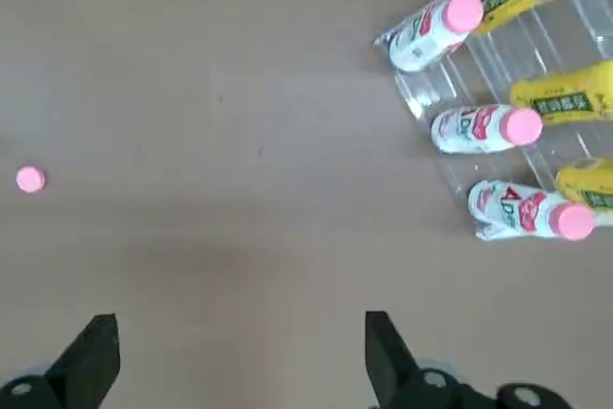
(1) Distance and direction, both horizontal and vertical, from the gripper's aim to the pink cap at pixel (463, 15) (centimeters)?
Solution: 21.7 centimeters to the right and 18.4 centimeters up.
(2) Going 20 centimeters along the direction the fingers point: short of the pink cap at pixel (463, 15) still?
Solution: yes
